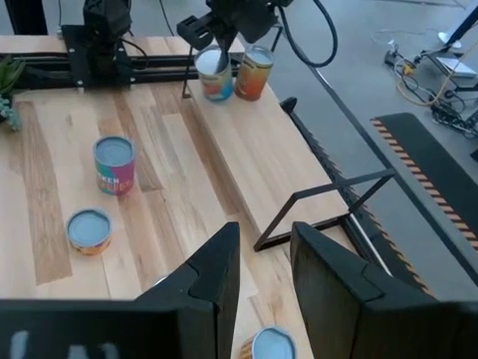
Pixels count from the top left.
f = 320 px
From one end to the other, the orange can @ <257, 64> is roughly 116 millimetres.
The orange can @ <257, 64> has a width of 60 millimetres.
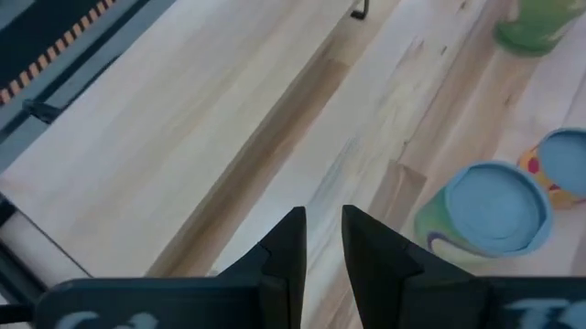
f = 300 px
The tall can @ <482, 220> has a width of 64 millimetres.
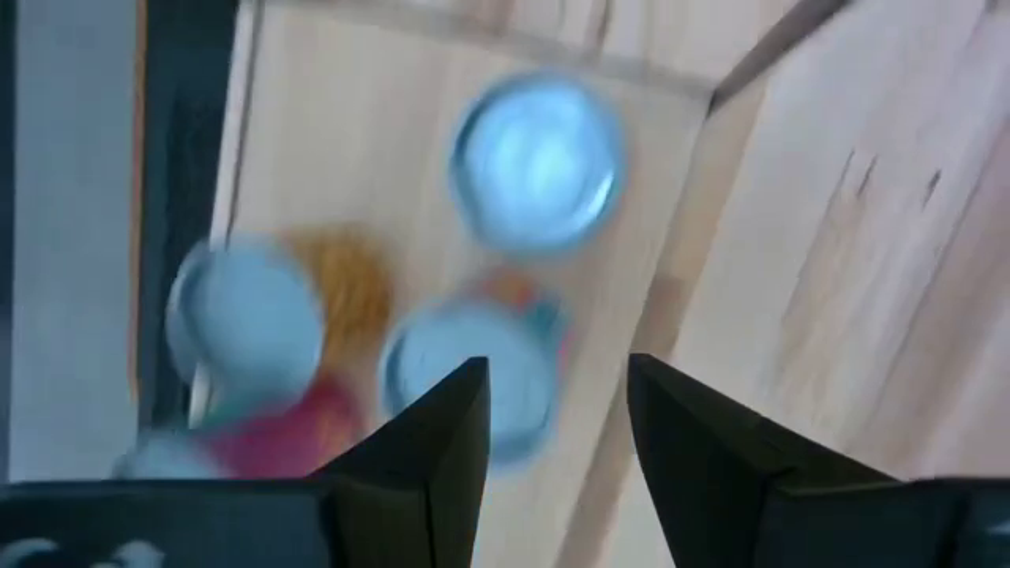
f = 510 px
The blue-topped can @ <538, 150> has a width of 61 millimetres.
